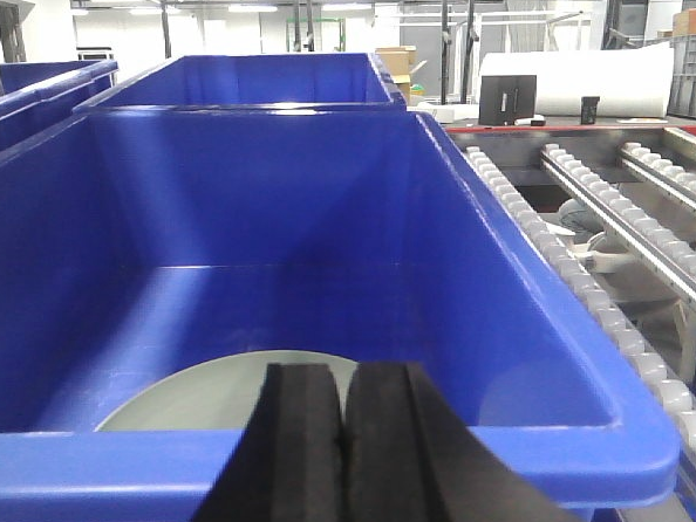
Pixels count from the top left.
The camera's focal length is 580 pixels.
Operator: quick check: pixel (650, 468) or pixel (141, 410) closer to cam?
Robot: It looks like pixel (650, 468) is nearer.
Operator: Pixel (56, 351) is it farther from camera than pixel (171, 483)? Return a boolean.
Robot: true
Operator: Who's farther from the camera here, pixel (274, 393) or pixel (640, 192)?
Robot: Pixel (640, 192), by depth.
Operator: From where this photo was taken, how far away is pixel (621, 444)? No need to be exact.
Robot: Roughly 0.17 m from the viewpoint.
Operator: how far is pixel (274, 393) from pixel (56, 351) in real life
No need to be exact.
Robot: About 0.42 m, straight-line.
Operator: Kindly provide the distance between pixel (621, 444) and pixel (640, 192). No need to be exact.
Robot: Somewhere around 0.99 m.
